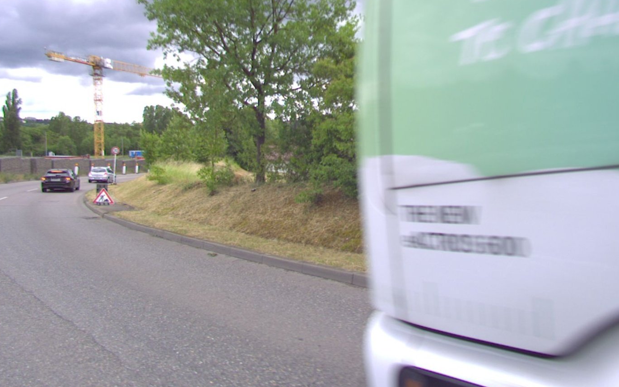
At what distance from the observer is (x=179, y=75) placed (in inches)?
579

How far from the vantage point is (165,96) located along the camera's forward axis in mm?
18779

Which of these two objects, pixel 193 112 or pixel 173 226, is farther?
pixel 193 112

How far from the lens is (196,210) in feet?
45.4

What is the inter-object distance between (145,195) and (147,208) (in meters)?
4.57

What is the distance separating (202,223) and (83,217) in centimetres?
692

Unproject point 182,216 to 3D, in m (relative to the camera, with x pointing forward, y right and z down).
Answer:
(13.90, -3.81, 0.65)

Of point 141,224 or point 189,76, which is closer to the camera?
point 141,224

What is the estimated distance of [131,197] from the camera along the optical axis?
2255 cm

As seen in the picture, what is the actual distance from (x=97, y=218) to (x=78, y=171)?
45.7 meters

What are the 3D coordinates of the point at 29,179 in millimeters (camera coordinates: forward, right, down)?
(43670, -26152, -1337)

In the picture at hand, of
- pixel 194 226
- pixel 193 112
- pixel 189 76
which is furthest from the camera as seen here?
pixel 193 112

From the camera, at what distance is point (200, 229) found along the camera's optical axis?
12.0 metres

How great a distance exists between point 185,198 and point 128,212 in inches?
138

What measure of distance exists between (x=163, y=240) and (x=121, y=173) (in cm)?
6441

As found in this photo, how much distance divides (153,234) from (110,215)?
254 inches

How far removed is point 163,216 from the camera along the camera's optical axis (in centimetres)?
1489

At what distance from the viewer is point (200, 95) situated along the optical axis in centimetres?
1756

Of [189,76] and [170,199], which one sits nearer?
[189,76]

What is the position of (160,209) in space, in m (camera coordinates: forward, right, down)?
(16.02, -5.15, 0.50)

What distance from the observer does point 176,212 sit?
14.7m

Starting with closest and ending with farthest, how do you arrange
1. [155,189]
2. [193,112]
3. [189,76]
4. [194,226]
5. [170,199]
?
1. [194,226]
2. [189,76]
3. [170,199]
4. [193,112]
5. [155,189]

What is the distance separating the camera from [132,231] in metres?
12.2
